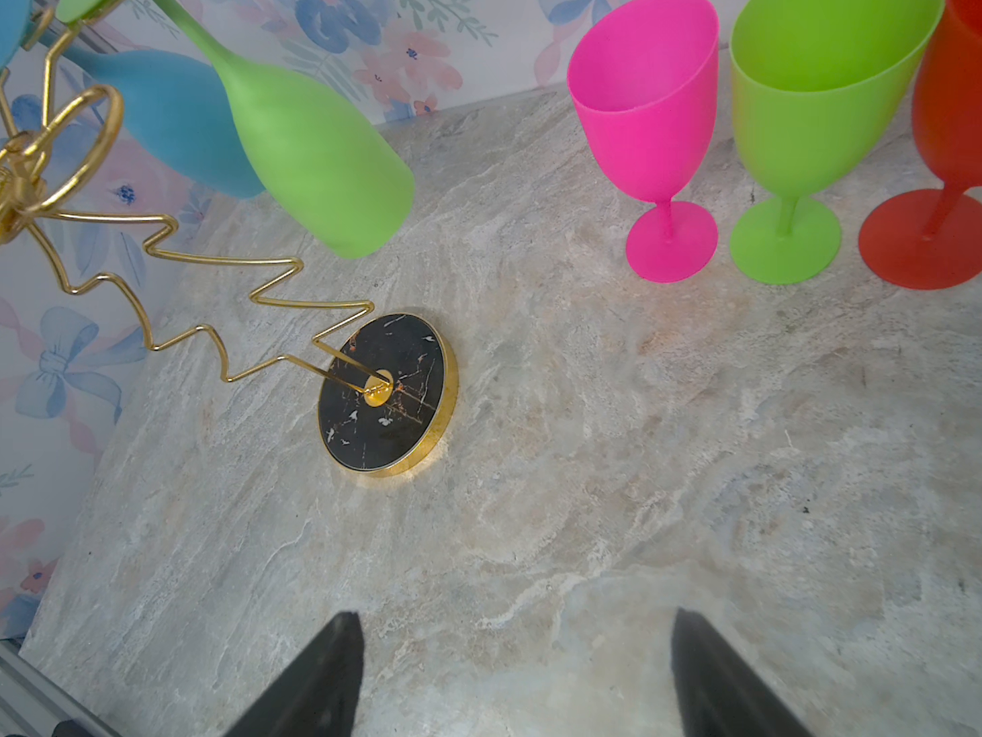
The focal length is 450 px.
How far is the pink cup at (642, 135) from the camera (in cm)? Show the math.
Real size ≈ 7.3 cm
Opposite edges: (586, 135), (711, 136)
Size in the image = sqrt((711 - 586)^2 + (136 - 135)^2) = 125 px
Distance from the camera = focal length * real size / size in the image = 450 * 7.3 / 125 = 26.3 cm
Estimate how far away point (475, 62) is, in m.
0.532
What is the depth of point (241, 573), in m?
0.461
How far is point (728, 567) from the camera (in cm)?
29.8
